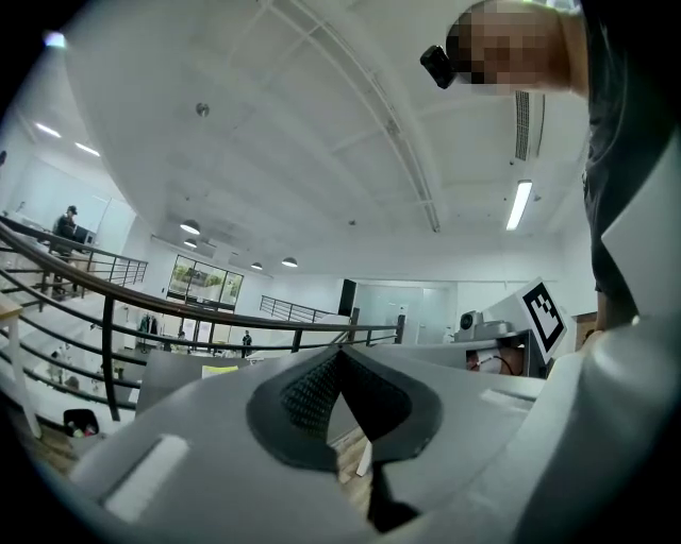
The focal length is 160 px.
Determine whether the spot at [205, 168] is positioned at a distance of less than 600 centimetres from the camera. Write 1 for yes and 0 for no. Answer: 1
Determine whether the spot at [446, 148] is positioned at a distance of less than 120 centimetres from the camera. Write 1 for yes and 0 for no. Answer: 0
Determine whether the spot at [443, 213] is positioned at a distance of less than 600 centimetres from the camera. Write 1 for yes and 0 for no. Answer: 1
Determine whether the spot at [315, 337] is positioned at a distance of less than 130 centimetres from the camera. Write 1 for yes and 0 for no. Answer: 0
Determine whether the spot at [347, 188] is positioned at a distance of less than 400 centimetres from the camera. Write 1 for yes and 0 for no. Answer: 1
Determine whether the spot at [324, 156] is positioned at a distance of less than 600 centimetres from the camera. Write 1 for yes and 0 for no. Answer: 1
